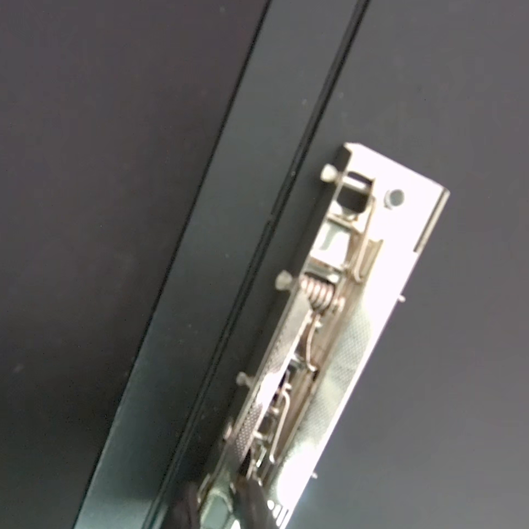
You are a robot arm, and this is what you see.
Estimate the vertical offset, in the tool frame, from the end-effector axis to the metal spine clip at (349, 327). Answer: up by 4.1 cm
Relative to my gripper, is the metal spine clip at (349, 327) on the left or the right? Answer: right
